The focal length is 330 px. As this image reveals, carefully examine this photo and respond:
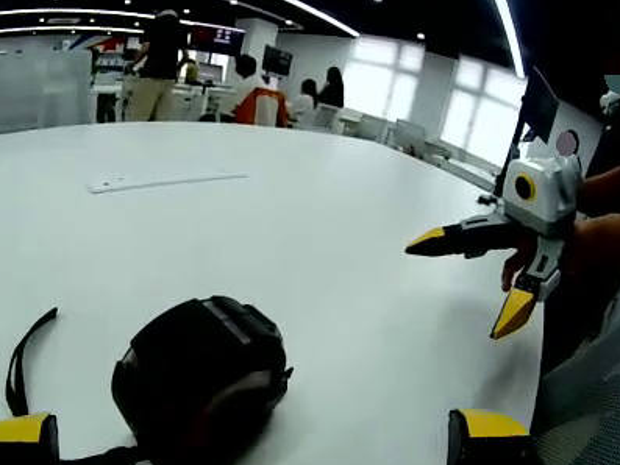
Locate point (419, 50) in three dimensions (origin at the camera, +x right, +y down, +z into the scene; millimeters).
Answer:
(2076, -3338, 5207)

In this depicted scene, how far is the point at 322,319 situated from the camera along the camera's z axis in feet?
0.912

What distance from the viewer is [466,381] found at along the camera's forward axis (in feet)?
0.796

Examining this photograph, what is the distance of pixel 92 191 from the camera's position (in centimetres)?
39.0

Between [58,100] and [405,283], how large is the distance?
109.8 cm

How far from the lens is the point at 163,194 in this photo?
429 millimetres

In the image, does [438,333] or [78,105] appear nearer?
[438,333]

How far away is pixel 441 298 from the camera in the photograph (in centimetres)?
35.9

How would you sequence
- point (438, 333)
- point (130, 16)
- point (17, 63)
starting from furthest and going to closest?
point (130, 16)
point (17, 63)
point (438, 333)

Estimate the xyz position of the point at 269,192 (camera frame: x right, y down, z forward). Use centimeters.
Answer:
(-6.5, -6.4, 52.6)

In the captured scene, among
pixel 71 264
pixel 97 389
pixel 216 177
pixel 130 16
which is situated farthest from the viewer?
pixel 130 16

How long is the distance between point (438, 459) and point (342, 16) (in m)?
6.409

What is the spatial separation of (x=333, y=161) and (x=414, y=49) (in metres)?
5.762

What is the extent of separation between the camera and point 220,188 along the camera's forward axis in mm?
495

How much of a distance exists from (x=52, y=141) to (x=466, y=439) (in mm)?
854

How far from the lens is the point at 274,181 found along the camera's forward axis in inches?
22.93

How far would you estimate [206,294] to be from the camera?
0.268 m

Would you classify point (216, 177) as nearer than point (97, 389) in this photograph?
No

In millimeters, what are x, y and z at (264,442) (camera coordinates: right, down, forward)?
(-23, 120, 161)

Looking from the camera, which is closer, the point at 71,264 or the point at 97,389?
the point at 97,389

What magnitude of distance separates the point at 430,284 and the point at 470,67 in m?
5.803

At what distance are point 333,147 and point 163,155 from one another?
59.6cm

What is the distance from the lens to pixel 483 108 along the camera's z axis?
15.248ft
